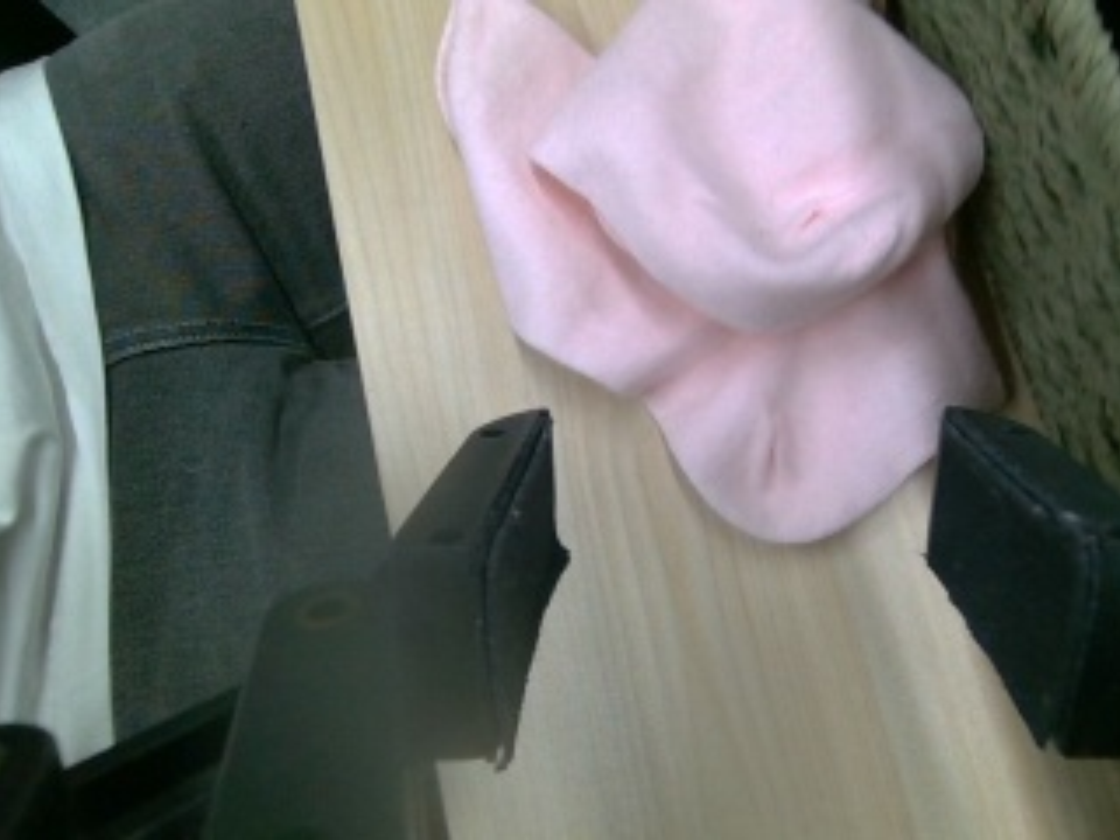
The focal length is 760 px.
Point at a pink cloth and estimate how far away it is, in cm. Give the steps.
Position in the image: (722, 173)
Opposite edges: (495, 271), (950, 271)
Apparent span = 950 − 495 = 455 px
Real span ≈ 10.6 cm
Distance from the camera = focal length × real span ÷ apparent span = 760 × 10.6 ÷ 455 = 17.7 cm
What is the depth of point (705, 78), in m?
0.17
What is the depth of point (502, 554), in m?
0.08
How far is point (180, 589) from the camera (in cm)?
29.3
